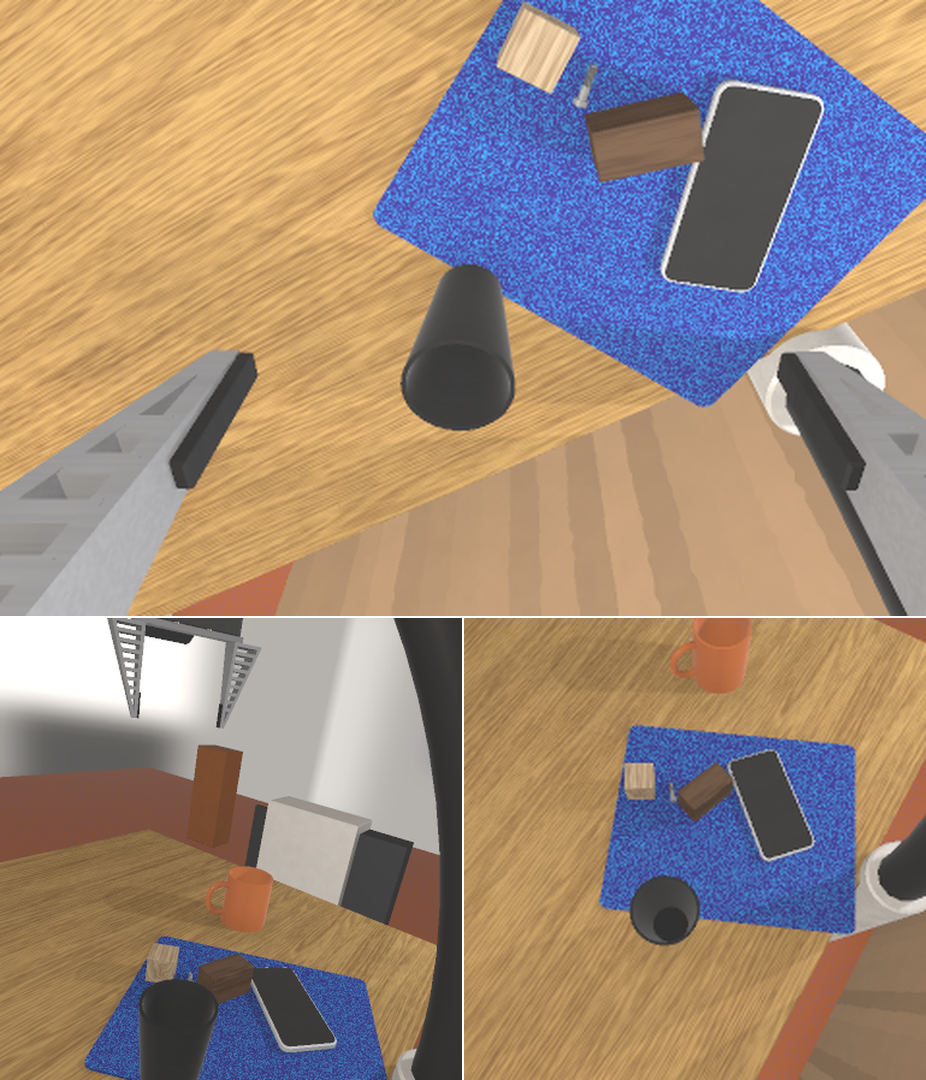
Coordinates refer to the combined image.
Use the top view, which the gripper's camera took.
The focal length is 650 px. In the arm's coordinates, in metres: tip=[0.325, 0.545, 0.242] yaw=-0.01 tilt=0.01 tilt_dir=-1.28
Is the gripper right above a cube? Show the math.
Cube: at (538, 47)
Going straight down, the gripper lands at: (516, 50)
Error right in the picture: about 0.012 m
Error up in the picture: about 0.001 m
Picture right, in the arm's axes = (cos(yaw), sin(yaw)) = (cos(-0.01), sin(-0.01)) = (1.000, -0.010)
Picture up, in the arm's axes = (-sin(yaw), cos(yaw)) = (0.010, 1.000)
Move = error right * picture right + error up * picture up = 0.012 * (1.000, -0.010) + 0.001 * (0.010, 1.000) = (0.012, 0.001) m
New position = tip + move = (0.325, 0.545) + (0.012, 0.001) = (0.337, 0.546) m
Length of the move = sqrt(0.012^2 + 0.001^2) = 0.012 m
Lined up (within 0.02 m)? 0.012 < 0.02, so yes
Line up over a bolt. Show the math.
Bolt: at (586, 88)
Going straight down, the gripper lands at: (516, 50)
Error right in the picture: about 0.043 m
Error up in the picture: about -0.029 m
Picture right, in the arm's axes = (cos(yaw), sin(yaw)) = (cos(-0.01), sin(-0.01)) = (1.000, -0.010)
Picture up, in the arm's axes = (-sin(yaw), cos(yaw)) = (0.010, 1.000)
Move = error right * picture right + error up * picture up = 0.043 * (1.000, -0.010) + (-0.029) * (0.010, 1.000) = (0.043, -0.029) m
New position = tip + move = (0.325, 0.545) + (0.043, -0.029) = (0.368, 0.516) m
Length of the move = sqrt(0.043^2 + (-0.029)^2) = 0.052 m
Lined up before moving (within 0.02 m)? 0.052 >= 0.02, so no
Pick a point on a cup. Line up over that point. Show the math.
Cup: at (460, 372)
Going straight down, the gripper lands at: (516, 50)
Error right in the picture: about -0.038 m
Error up in the picture: about -0.206 m
Picture right, in the arm's axes = (cos(yaw), sin(yaw)) = (cos(-0.01), sin(-0.01)) = (1.000, -0.010)
Picture up, in the arm's axes = (-sin(yaw), cos(yaw)) = (0.010, 1.000)
Move = error right * picture right + error up * picture up = -0.038 * (1.000, -0.010) + (-0.206) * (0.010, 1.000) = (-0.040, -0.206) m
New position = tip + move = (0.325, 0.545) + (-0.040, -0.206) = (0.285, 0.339) m
Length of the move = sqrt((-0.040)^2 + (-0.206)^2) = 0.210 m
Lined up before moving (within 0.02 m)? 0.210 >= 0.02, so no
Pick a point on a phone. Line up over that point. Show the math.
Phone: at (739, 184)
Going straight down, the gripper lands at: (516, 50)
Error right in the picture: about 0.148 m
Error up in the picture: about -0.093 m
Picture right, in the arm's axes = (cos(yaw), sin(yaw)) = (cos(-0.01), sin(-0.01)) = (1.000, -0.010)
Picture up, in the arm's axes = (-sin(yaw), cos(yaw)) = (0.010, 1.000)
Move = error right * picture right + error up * picture up = 0.148 * (1.000, -0.010) + (-0.093) * (0.010, 1.000) = (0.147, -0.094) m
New position = tip + move = (0.325, 0.545) + (0.147, -0.094) = (0.472, 0.451) m
Length of the move = sqrt(0.147^2 + (-0.094)^2) = 0.174 m
Lined up before moving (within 0.02 m)? 0.174 >= 0.02, so no
